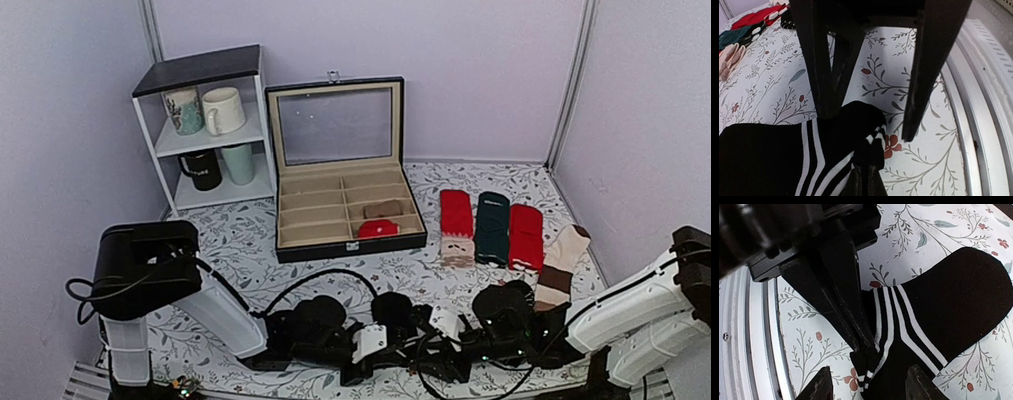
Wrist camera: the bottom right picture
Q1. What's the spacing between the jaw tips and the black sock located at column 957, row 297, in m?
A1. ~0.099 m

